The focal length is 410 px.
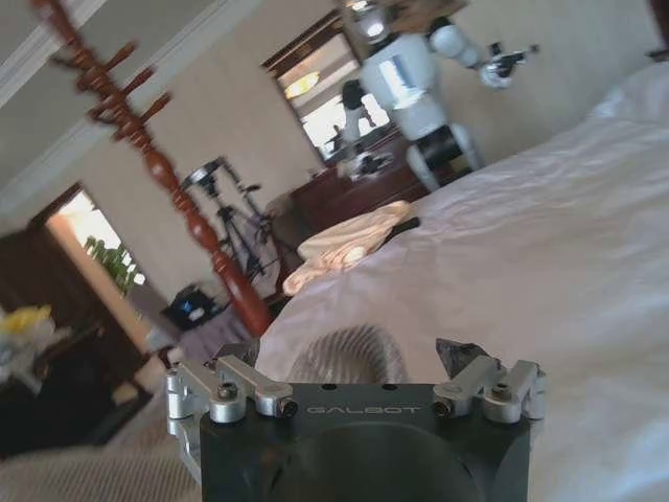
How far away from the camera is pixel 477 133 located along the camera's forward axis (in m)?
3.237

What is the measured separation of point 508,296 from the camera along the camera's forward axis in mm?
596

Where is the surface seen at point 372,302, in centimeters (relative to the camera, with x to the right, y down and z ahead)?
(8.9, 10.2, 85.2)

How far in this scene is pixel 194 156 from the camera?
3832 mm

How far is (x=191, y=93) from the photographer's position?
11.907ft

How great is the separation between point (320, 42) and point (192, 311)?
226.7cm

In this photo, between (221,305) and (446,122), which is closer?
(446,122)

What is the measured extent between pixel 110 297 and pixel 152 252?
3.612ft

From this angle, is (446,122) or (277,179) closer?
(446,122)

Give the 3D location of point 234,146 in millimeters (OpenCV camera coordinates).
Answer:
(-858, -966, 3704)

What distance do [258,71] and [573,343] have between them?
11.520 feet

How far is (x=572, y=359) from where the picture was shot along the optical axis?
1.398ft

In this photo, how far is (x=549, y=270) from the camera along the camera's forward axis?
598 millimetres

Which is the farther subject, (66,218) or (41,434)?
(66,218)

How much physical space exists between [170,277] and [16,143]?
71.18 inches

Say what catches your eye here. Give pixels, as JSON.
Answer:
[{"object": "knit", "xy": [350, 355]}]

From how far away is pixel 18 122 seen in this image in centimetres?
329.3

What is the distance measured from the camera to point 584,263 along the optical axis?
56.3 centimetres
